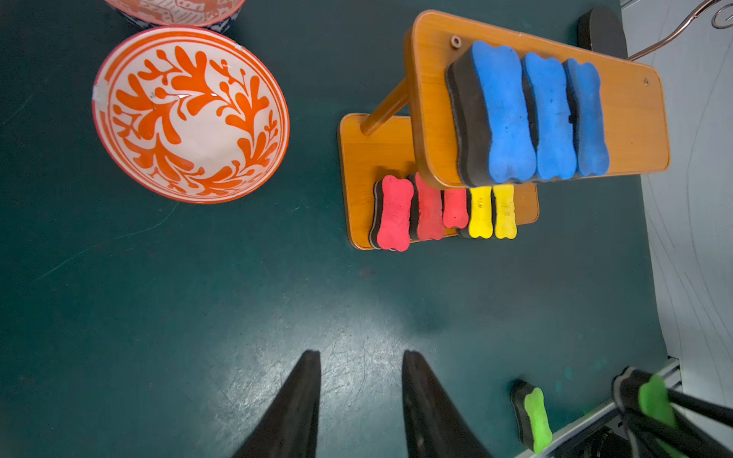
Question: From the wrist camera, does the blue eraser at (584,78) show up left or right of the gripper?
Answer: Right

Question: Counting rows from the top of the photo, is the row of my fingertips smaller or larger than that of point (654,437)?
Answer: Smaller

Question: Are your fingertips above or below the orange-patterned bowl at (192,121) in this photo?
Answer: Below

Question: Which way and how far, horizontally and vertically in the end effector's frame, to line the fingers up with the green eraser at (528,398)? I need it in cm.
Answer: Right: 21.1 centimetres, down: 24.6 centimetres

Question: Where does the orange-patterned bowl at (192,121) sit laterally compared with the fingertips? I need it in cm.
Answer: Left: 13.8 centimetres

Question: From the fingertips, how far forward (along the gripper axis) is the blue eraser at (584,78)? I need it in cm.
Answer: 12.3 centimetres

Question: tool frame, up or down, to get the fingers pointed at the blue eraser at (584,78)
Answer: Up

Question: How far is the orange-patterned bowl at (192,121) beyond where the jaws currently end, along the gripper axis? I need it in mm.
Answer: 158 millimetres

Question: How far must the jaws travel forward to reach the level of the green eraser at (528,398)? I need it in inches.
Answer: 5.2 inches

